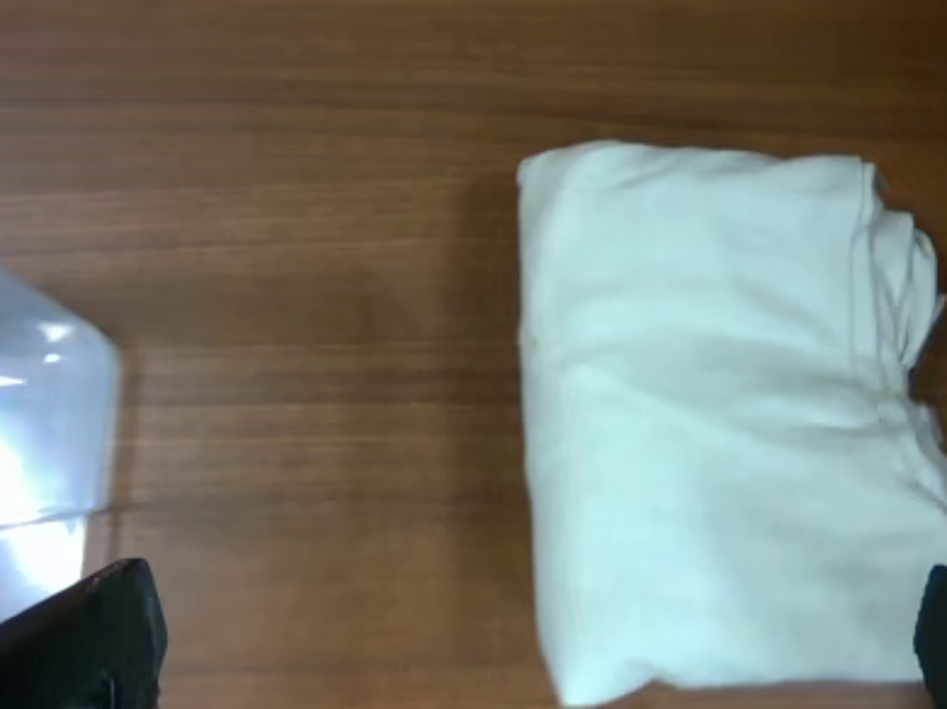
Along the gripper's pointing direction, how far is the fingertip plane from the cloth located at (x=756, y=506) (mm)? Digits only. 127
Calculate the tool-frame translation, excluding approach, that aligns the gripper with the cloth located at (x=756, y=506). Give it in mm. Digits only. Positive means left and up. (-61, -86)
